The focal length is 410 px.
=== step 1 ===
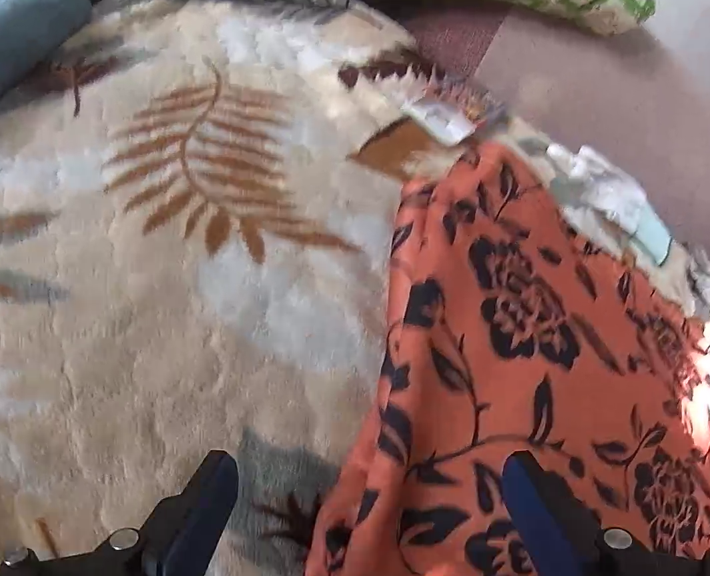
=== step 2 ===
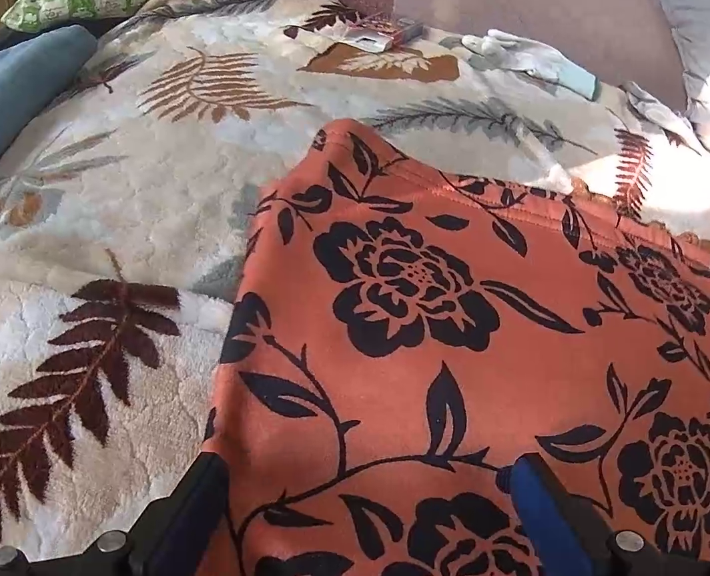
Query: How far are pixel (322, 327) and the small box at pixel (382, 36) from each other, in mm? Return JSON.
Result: {"answer_mm": 403}
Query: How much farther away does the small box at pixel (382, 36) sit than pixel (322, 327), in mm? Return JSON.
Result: {"answer_mm": 259}
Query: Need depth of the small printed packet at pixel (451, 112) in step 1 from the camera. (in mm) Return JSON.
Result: {"answer_mm": 324}
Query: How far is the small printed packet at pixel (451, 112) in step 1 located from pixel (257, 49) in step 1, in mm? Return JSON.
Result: {"answer_mm": 170}
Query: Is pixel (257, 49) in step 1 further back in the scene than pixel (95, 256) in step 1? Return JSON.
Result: {"answer": true}
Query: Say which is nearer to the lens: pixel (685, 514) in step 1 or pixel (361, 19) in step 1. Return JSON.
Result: {"answer": "pixel (685, 514) in step 1"}
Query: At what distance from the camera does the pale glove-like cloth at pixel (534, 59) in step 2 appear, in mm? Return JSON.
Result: {"answer_mm": 421}
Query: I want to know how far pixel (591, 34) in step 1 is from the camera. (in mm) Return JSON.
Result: {"answer_mm": 330}
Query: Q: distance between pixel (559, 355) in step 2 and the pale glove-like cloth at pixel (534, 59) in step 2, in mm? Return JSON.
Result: {"answer_mm": 440}
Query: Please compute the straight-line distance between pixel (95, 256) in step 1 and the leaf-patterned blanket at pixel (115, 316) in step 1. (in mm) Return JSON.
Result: {"answer_mm": 34}
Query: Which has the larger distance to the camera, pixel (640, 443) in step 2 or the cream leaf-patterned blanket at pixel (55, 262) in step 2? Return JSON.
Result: {"answer": "cream leaf-patterned blanket at pixel (55, 262) in step 2"}
